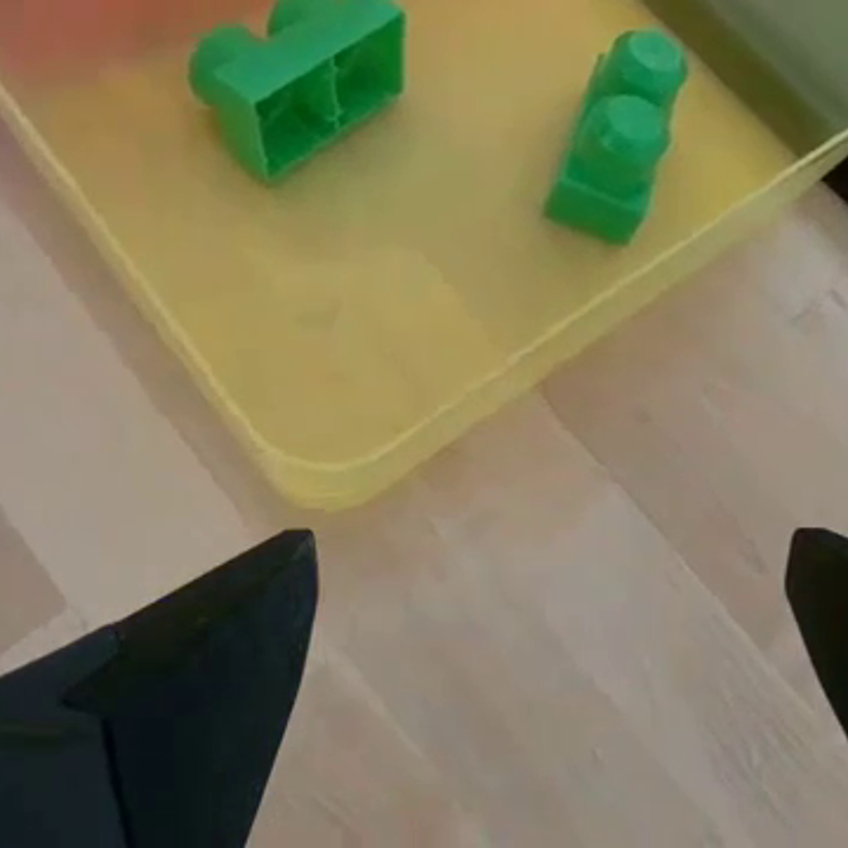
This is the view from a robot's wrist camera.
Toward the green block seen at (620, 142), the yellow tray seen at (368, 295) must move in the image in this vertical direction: up.
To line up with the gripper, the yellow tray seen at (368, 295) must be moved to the right in this image.
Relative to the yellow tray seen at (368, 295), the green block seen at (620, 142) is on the right in the image.
